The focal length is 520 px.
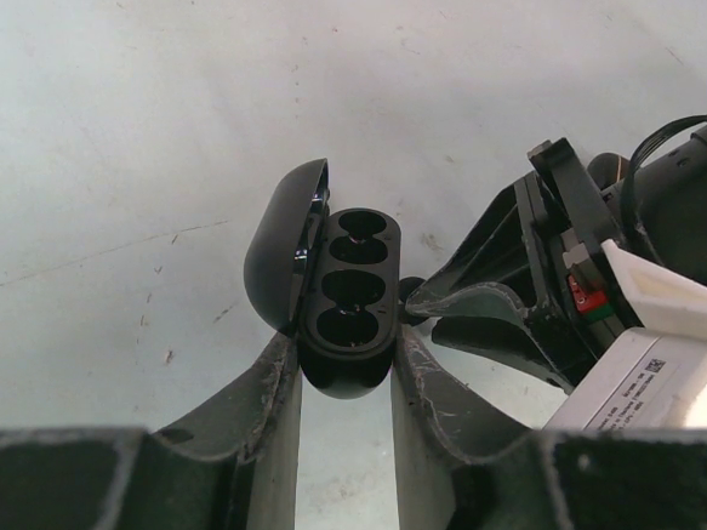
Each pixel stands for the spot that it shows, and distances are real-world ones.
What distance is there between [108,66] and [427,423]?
1.034 ft

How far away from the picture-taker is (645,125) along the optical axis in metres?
0.418

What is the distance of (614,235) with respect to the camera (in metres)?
0.139

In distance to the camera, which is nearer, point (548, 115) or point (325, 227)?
point (325, 227)

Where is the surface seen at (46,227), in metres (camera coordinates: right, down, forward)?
(-0.146, -0.018, 0.248)

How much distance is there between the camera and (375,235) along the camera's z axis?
6.11 inches

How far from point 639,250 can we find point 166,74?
0.283 meters

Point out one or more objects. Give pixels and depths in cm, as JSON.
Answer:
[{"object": "black charging case", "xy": [352, 284], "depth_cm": 13.6}]

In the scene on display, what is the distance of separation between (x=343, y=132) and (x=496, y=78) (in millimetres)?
150

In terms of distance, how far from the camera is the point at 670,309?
3.96 inches

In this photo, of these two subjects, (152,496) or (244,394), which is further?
(244,394)

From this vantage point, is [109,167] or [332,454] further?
[109,167]

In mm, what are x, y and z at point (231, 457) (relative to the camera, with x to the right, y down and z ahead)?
(-13, 21, 56)

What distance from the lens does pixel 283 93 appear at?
335 mm

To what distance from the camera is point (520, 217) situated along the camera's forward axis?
191mm

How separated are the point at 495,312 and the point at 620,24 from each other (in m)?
0.449

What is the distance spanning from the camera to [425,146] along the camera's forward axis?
34.1cm

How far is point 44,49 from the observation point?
1.008ft
